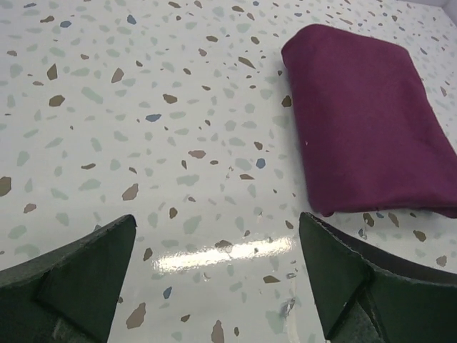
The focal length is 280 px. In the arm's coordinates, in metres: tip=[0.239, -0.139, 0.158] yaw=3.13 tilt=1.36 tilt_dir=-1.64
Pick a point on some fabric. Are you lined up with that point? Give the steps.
Fabric: pixel (378, 153)
Where the gripper would land if lowered vertically: (188, 269)
Offset right in the image ≈ 0.207 m
Offset up in the image ≈ 0.127 m
Image right, in the arm's axes = (cos(yaw), sin(yaw)) = (cos(3.13), sin(3.13)) = (-1.000, 0.012)
Image up, in the arm's axes = (-sin(yaw), cos(yaw)) = (-0.012, -1.000)
Move = offset right · image right + offset up · image up = 0.207 · (-1.000, 0.012) + 0.127 · (-0.012, -1.000) = (-0.209, -0.125) m
Target = tip + move = (0.239, -0.139) + (-0.209, -0.125) = (0.030, -0.264) m
Distance to move = √((-0.209)² + (-0.125)²) = 0.244 m
Lined up (within 0.02 m)? 0.244 ≥ 0.02, so no
